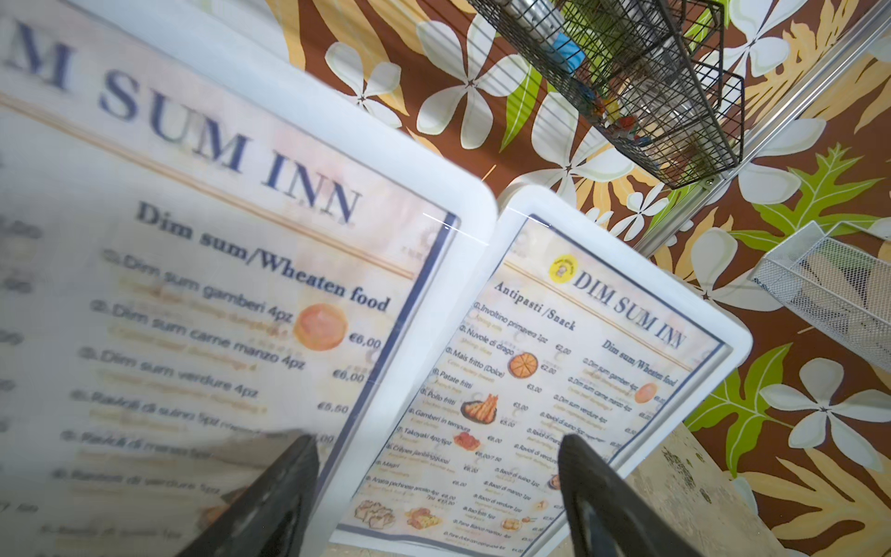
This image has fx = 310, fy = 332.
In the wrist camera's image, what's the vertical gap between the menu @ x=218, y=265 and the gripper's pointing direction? up: 6 centimeters
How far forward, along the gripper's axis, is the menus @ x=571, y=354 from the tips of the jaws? about 6 centimeters
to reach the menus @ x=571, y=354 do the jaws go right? yes
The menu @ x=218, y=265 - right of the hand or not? no
